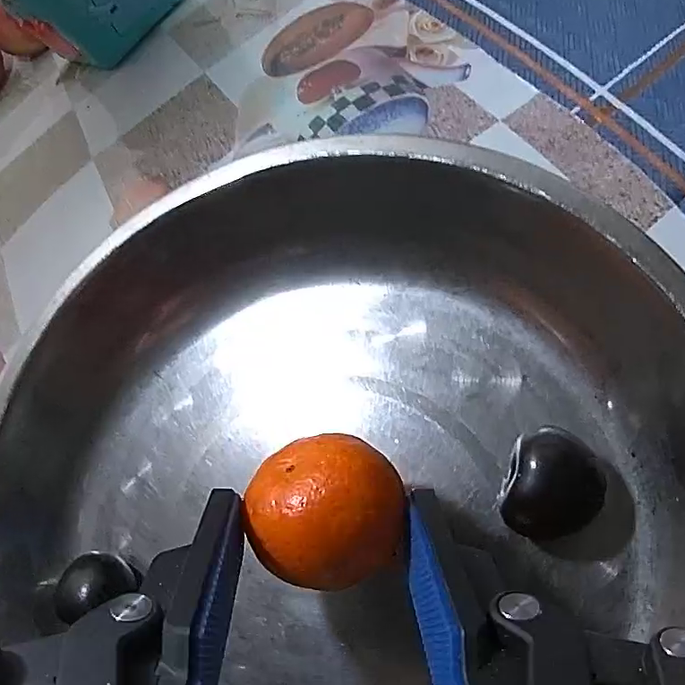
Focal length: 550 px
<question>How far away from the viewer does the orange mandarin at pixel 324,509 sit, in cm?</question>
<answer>Around 11.0 cm</answer>
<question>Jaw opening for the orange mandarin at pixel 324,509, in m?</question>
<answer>Around 0.035 m</answer>
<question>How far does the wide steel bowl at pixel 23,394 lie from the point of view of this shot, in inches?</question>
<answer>Around 6.6 in</answer>
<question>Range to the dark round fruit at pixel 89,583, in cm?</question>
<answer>Around 15.0 cm</answer>
